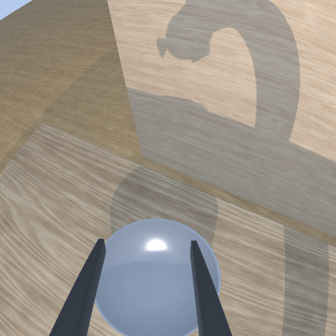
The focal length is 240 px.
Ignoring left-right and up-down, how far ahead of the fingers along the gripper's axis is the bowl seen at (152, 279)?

0.100 m.

